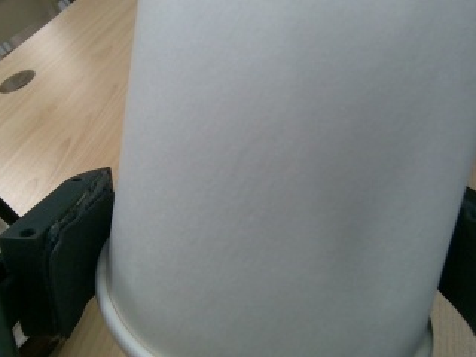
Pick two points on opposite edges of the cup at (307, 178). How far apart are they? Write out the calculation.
True span ≈ 6.9 cm
Edge pixels: (118, 178), (467, 178)
Span in the image = 467 - 118 = 349 px
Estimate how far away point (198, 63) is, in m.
0.053
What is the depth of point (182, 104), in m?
0.055
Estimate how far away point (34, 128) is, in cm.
33.1
